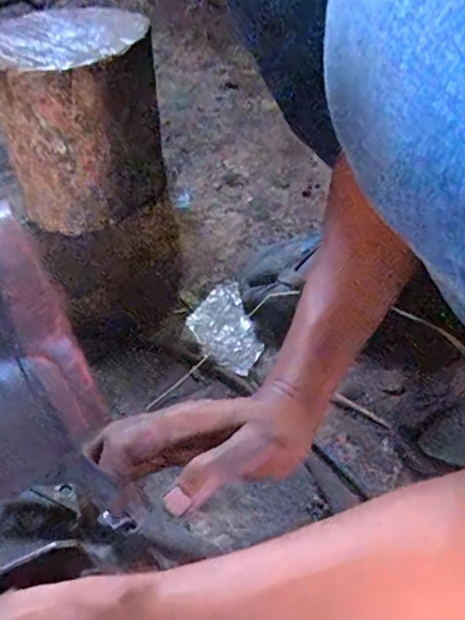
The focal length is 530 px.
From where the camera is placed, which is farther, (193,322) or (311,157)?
(311,157)

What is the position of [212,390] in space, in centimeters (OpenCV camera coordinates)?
(-1.9, 8.0, 51.2)

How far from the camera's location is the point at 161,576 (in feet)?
0.79

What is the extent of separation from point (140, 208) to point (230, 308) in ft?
0.74

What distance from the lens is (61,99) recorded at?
22.48 inches

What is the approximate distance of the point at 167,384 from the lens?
516mm

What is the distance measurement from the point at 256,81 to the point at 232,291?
0.49 meters

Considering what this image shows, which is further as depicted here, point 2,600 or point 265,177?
point 265,177

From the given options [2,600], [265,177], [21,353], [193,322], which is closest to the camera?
[21,353]

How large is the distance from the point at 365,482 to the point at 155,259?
37.0 cm

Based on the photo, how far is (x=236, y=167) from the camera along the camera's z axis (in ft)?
2.56

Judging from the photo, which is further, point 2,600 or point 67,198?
point 67,198

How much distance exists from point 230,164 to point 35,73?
0.30m

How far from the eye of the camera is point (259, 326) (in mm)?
559

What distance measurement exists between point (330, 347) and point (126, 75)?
42.7 cm

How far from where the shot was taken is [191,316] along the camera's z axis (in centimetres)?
56.8

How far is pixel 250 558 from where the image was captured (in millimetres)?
242

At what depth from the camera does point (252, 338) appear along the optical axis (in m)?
0.55

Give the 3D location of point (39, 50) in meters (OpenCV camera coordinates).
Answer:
(-0.208, -0.277, 0.595)

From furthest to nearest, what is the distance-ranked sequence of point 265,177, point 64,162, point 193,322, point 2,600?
point 265,177 → point 64,162 → point 193,322 → point 2,600

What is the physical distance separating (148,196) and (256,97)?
29.7 centimetres

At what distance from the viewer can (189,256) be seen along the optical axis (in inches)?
25.91

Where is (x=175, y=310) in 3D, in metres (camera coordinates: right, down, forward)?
(-0.064, 0.002, 0.596)
